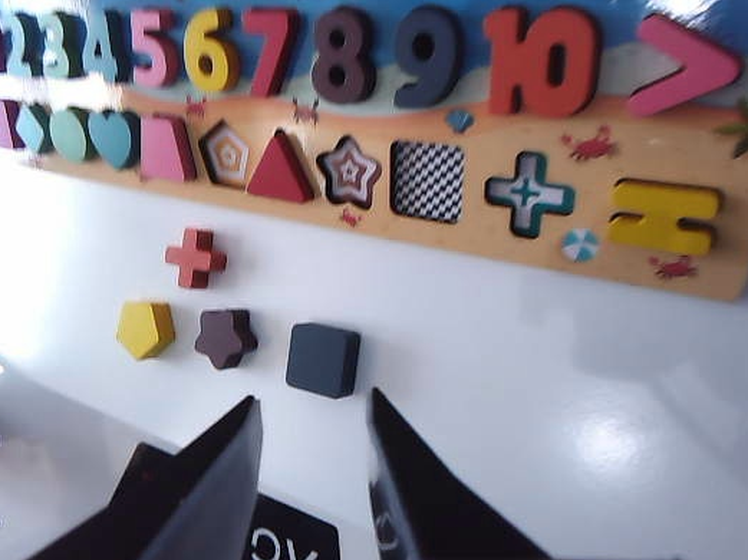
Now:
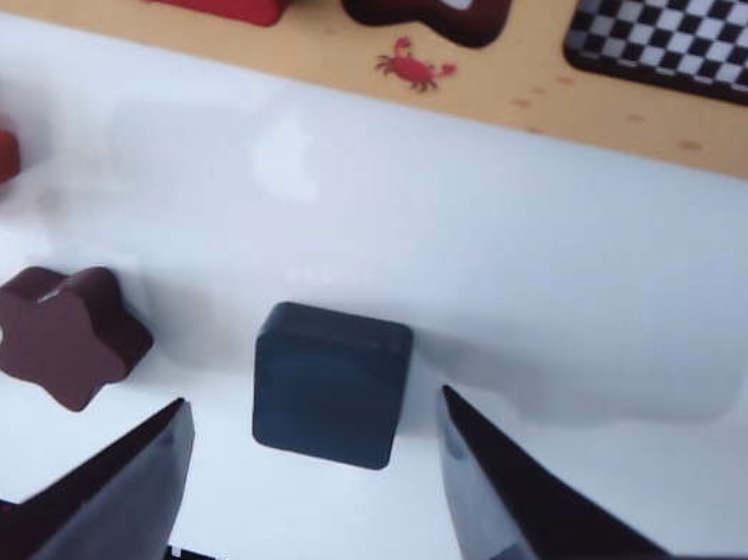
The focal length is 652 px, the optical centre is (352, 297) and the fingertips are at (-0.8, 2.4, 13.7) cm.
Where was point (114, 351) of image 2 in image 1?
[240, 339]
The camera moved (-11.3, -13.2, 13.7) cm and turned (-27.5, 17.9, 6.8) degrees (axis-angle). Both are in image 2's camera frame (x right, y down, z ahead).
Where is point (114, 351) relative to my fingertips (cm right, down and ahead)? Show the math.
In image 1: (240, 339)
Lens distortion: small
Without the rotation = (240, 339) rotated by (27.5, -17.9, -6.8) degrees = (-29, 23)
Disparity in y = 23 - 351 = -328 px
Pixels from centre = 23 - 297 = -274 px
Depth = (focal length * move down - pixels from centre * move ahead) / disparity = (652 * (-13.2) - (-274) * 13.7) / (-328) = (-8606.4 - (-3753.8)) / (-328) = -4852.6 / (-328) = 14.8 cm
Right of the camera = (x - centre x) * depth / focal length = (114 - 352) * 14.8 / 652 = -5.4 cm
Down from the camera = (y - centre y) * depth / focal length = (351 - 297) * 14.8 / 652 = 1.2 cm
Offset = (right, down, depth) - fingertips = (-5.4, 1.2, 14.8) - (-0.8, 2.4, 13.7) = (-4.6, -1.2, 1.1) cm
Between the fingers? no
